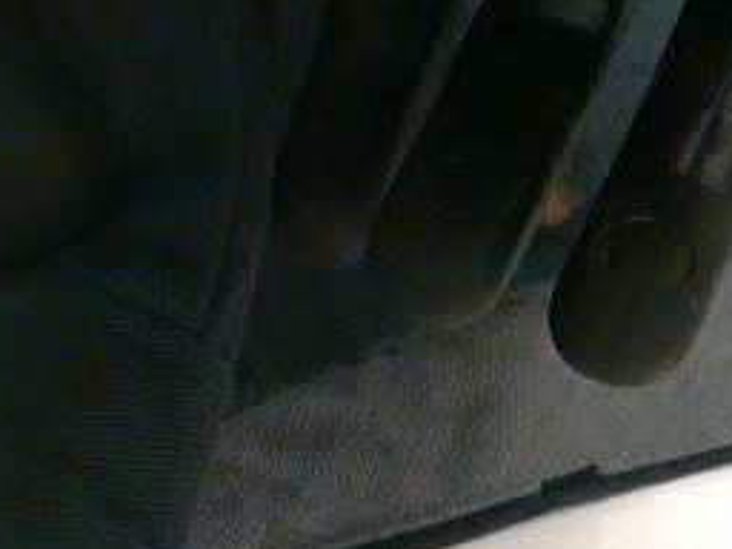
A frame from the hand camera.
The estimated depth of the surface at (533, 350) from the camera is 19.0cm.
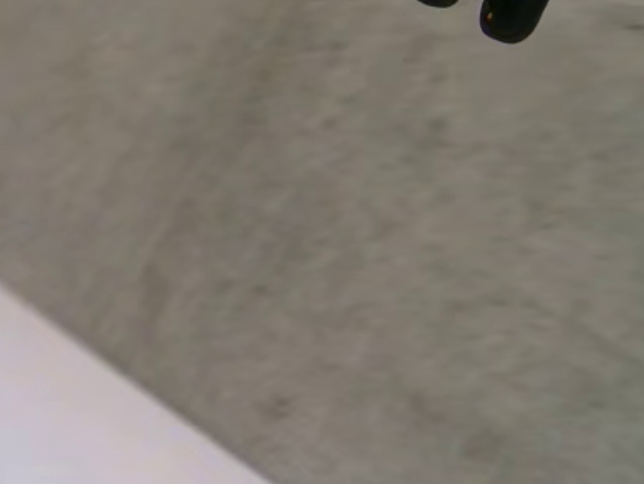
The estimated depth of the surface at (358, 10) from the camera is 64.8cm.
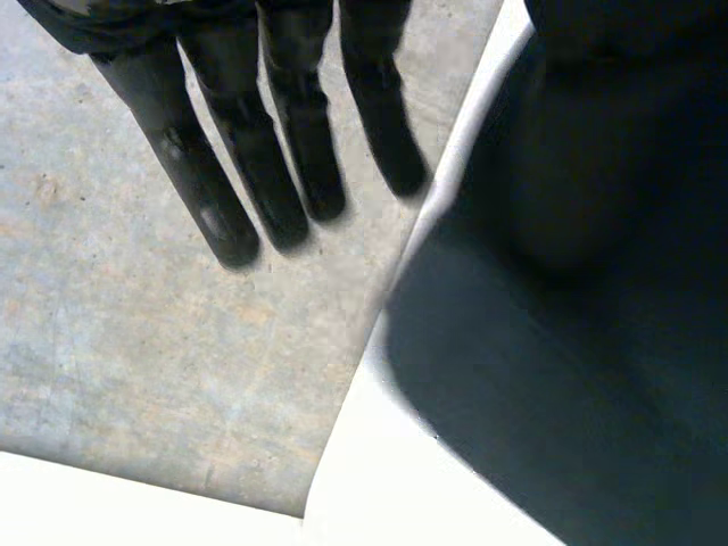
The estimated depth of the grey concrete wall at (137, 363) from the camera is 54.5cm.
